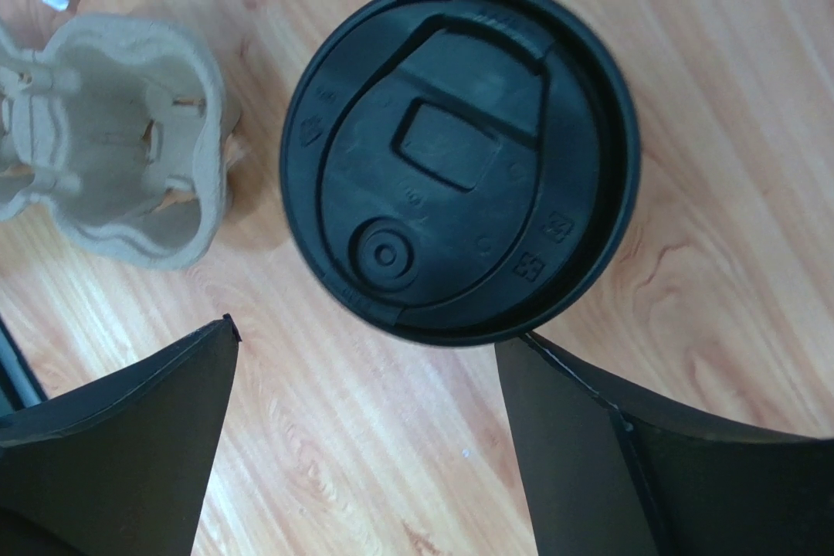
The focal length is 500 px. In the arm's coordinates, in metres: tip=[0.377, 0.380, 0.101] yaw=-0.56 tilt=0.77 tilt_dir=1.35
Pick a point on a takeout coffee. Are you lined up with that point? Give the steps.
Takeout coffee: pixel (458, 168)
Going straight down, the gripper lands at: (422, 284)
Gap right in the picture ≈ 0.031 m
Gap up in the picture ≈ 0.047 m
Picture right, in the arm's axes = (cos(yaw), sin(yaw)) = (cos(-0.56), sin(-0.56)) = (0.847, -0.531)
Picture up, in the arm's axes = (-sin(yaw), cos(yaw)) = (0.531, 0.847)
Move = gap right * picture right + gap up * picture up = 0.031 * (0.847, -0.531) + 0.047 * (0.531, 0.847) = (0.051, 0.023) m
Goal = tip + move = (0.377, 0.380) + (0.051, 0.023) = (0.428, 0.403) m
Distance to move = sqrt(0.051^2 + 0.023^2) = 0.056 m
Lined up (within 0.02 m)? 0.056 >= 0.02, so no
